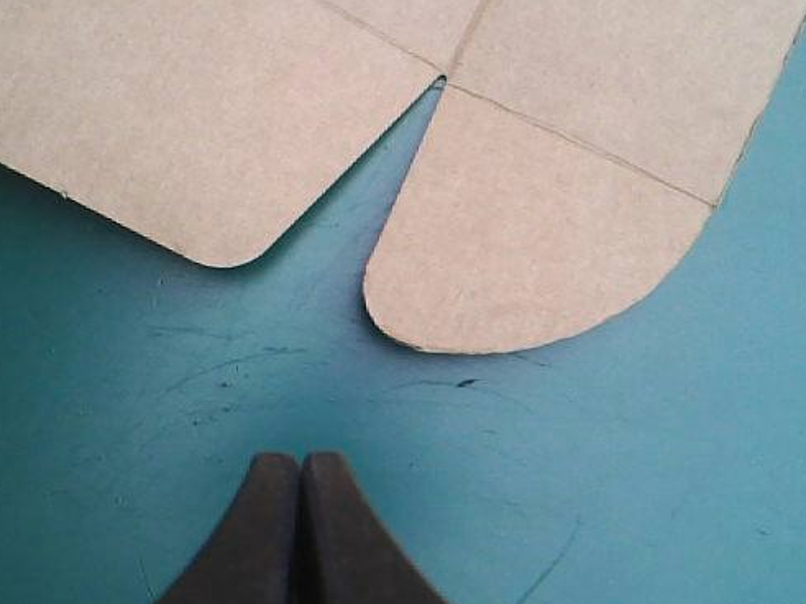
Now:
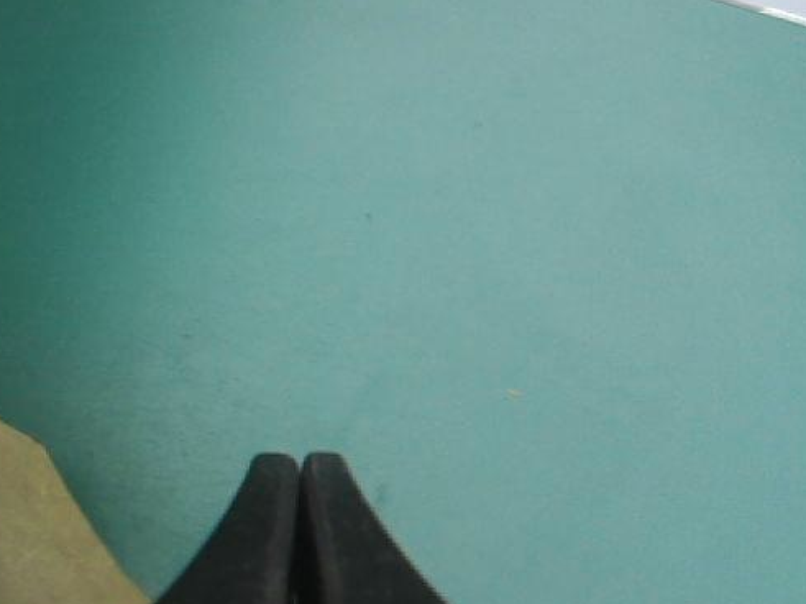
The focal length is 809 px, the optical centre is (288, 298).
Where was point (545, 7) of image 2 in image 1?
out of view
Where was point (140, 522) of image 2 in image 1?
out of view
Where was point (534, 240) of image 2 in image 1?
out of view
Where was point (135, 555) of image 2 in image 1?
out of view
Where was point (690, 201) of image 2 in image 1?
out of view
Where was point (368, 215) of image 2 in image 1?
out of view
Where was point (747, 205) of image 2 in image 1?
out of view
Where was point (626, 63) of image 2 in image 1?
out of view
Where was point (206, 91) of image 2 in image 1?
out of view
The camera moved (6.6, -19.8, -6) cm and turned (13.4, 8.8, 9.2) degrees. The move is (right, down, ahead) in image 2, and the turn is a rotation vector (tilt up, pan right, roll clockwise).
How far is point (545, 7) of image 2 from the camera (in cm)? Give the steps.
Match in image 1: out of view, so can't triangulate
Depth ≈ 50.8 cm
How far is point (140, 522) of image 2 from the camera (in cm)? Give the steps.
Match in image 1: out of view, so can't triangulate
Depth ≈ 37.7 cm
